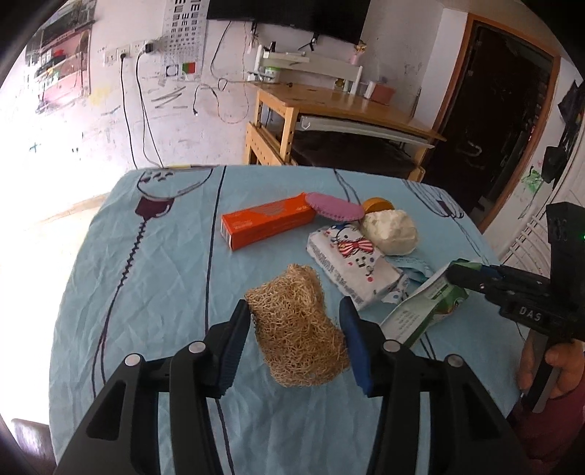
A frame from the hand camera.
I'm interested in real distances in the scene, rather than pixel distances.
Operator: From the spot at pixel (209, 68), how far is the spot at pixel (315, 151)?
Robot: 804 millimeters.
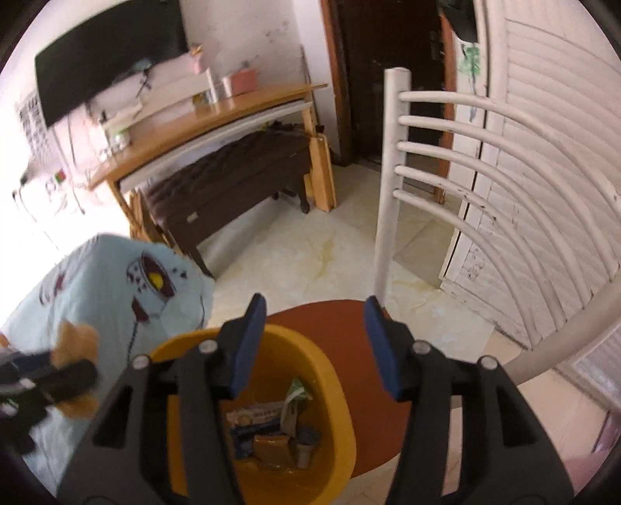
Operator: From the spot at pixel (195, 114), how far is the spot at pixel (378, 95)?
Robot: 1261 millimeters.
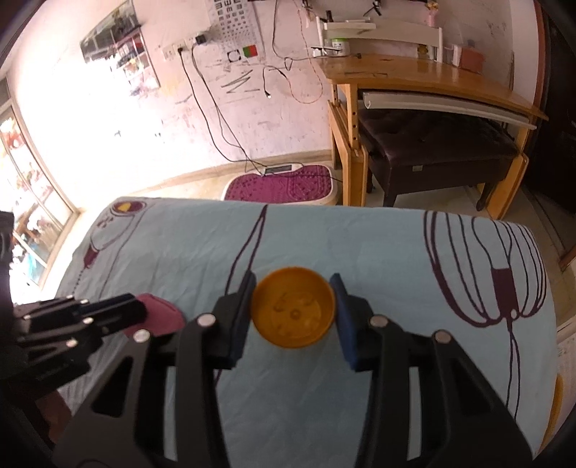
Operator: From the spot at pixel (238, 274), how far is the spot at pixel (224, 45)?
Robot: 1314 millimeters.
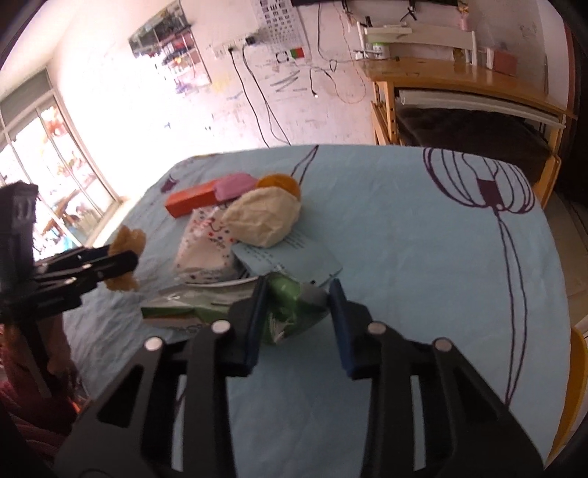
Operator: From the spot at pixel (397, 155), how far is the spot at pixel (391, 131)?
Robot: 682 millimeters.
